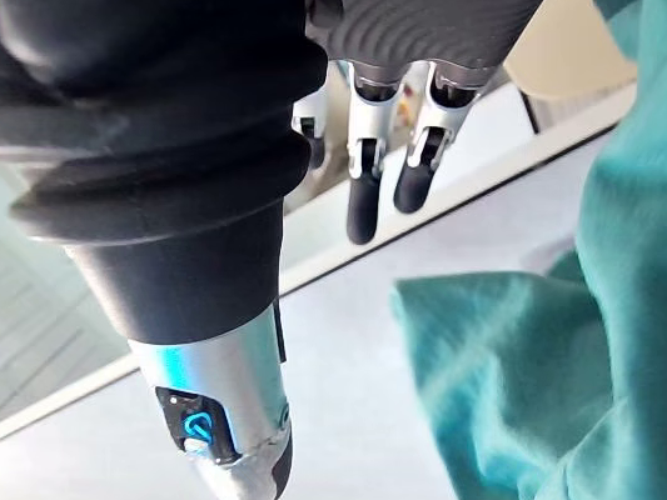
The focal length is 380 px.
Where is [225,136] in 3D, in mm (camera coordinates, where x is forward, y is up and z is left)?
(54, 16, 15)

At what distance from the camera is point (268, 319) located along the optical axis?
2.92 inches

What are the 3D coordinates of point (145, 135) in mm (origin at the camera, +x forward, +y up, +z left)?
(47, 14, 23)

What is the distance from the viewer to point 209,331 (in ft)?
0.222

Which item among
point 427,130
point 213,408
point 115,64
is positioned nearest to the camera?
point 115,64

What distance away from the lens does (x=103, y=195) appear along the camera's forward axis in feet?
0.164

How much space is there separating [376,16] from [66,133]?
0.255ft

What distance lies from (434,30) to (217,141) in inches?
2.85

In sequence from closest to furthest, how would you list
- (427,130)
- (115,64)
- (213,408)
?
1. (115,64)
2. (213,408)
3. (427,130)

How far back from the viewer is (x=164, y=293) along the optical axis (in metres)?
0.062

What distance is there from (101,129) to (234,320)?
1.47 inches

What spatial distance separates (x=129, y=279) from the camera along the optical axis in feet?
0.196

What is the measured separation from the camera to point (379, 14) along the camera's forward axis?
0.304ft

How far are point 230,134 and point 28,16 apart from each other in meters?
0.024

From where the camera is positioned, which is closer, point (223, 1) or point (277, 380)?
point (223, 1)

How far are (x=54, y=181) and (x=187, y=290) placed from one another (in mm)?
24

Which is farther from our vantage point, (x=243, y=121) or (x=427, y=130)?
(x=427, y=130)

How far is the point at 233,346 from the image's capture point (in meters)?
0.071

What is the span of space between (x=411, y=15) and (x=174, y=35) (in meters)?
0.069

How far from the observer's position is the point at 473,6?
85 millimetres

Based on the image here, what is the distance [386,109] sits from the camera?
0.161 metres

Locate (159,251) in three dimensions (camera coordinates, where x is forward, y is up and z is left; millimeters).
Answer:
(59, 0, 27)
